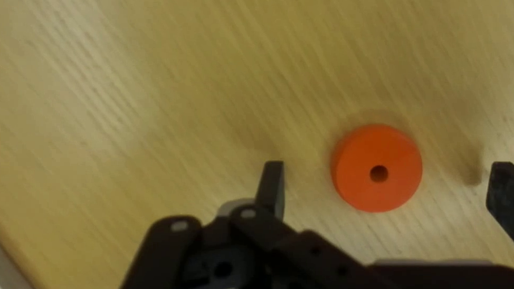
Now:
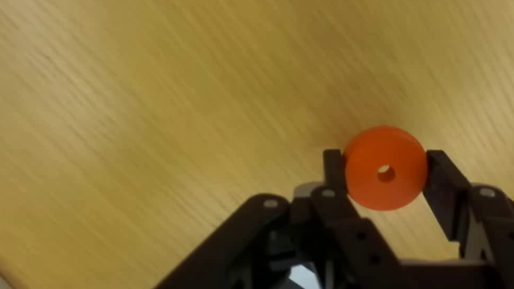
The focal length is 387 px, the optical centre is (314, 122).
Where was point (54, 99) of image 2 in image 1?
[162, 184]
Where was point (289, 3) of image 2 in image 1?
[416, 103]
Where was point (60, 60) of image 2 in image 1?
[175, 146]
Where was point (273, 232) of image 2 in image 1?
on the gripper
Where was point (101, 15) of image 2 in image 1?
[223, 105]
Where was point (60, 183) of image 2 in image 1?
hidden
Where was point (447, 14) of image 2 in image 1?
out of view
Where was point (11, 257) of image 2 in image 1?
out of view
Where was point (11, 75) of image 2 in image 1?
[124, 158]
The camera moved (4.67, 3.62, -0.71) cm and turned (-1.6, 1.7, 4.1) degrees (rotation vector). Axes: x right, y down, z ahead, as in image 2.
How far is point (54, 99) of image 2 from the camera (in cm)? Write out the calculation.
Match in image 1: (162, 184)
Lens distortion: small
With the camera's turn undone = (162, 184) rotated by (1.6, -1.7, -4.1) degrees = (154, 185)
Shift in x = 154 - 54 = 100 px
Pixels from centre = 154 - 314 = -160 px
Depth = (focal length * move right - pixels from centre * move ahead) / shift = (387 * 4.67 - (-160) * (-0.71)) / 100 = (1807.29 - 113.6) / 100 = 1693.69 / 100 = 16.9 cm
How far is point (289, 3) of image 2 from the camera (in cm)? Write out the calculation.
Match in image 1: (416, 103)
Lens distortion: small
With the camera's turn undone = (416, 103) rotated by (1.6, -1.7, -4.1) degrees = (402, 86)
Shift in x = 402 - 289 = 113 px
Pixels from centre = 402 - 314 = 88 px
Depth = (focal length * move right - pixels from centre * move ahead) / shift = (387 * 4.67 - 88 * (-0.71)) / 113 = (1807.29 - (-62.48)) / 113 = 1869.77 / 113 = 16.5 cm
